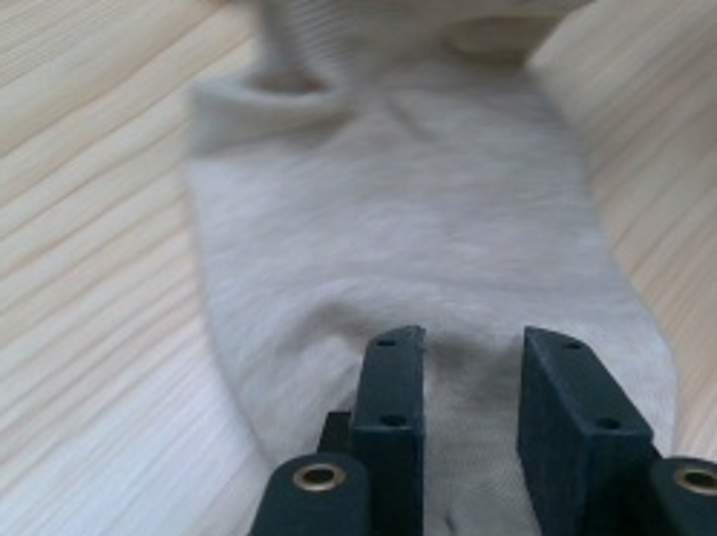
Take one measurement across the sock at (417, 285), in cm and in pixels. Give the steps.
Actual span: about 7.5 cm
Endpoints: (215, 341), (604, 234)
Span in pixels = sqrt((604 - 215)^2 + (341 - 234)^2) = 403 px
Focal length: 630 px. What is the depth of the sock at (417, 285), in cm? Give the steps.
Distance from the camera = focal length * actual span / span in pixels = 630 * 7.5 / 403 = 11.7 cm
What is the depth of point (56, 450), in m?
0.109
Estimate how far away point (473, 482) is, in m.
0.092
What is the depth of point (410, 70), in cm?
13.4
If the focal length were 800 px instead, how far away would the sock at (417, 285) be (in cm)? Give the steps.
Distance from the camera = focal length * actual span / span in pixels = 800 * 7.5 / 403 = 14.9 cm
